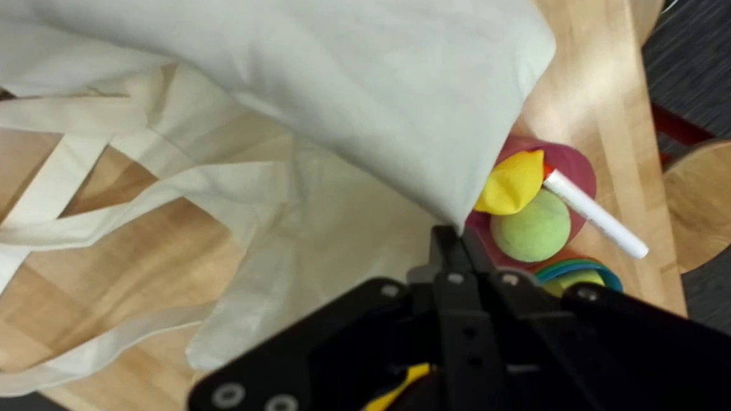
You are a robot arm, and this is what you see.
What's the distance from my viewpoint to pixel <704, 179>?
[A] 2402mm [B] 748mm [C] 418mm [D] 1341mm
[B] 748mm
Depth reading at pixel <88, 186>?
[A] 193mm [B] 323mm
[B] 323mm
Pixel <387, 388> and pixel <165, 97>: which one is nearer to the camera?
[A] pixel <165, 97> [B] pixel <387, 388>
[B] pixel <387, 388>
What distance separates pixel <427, 173> from the camera?
[A] 168mm [B] 323mm [C] 88mm
[A] 168mm
How far is pixel <654, 210> from me, looking through this camera?
[A] 396mm [B] 275mm
[A] 396mm
Work out how far pixel <165, 97> is from pixel <719, 216>.
[A] 444mm [B] 1822mm [C] 899mm
[C] 899mm
Find the depth of pixel <719, 216>.
[A] 1241mm [B] 794mm
[B] 794mm
What is the direct line distance between pixel <387, 388> and pixel <654, 210>?
[A] 222mm [B] 1057mm [C] 628mm [D] 373mm
[D] 373mm
